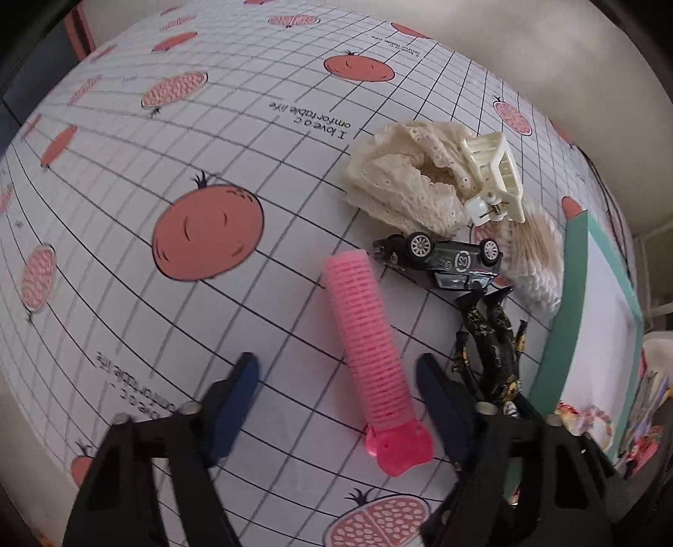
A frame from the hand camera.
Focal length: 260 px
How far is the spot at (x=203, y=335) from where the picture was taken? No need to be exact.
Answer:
It's 12 cm away.
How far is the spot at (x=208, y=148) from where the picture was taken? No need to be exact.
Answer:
It's 14 cm away.
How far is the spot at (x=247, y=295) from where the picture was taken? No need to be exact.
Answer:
It's 13 cm away.
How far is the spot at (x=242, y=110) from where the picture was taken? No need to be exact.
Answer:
It's 16 cm away.
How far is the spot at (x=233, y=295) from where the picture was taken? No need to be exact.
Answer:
It's 13 cm away.
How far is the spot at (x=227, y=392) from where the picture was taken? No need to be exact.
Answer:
It's 8 cm away.
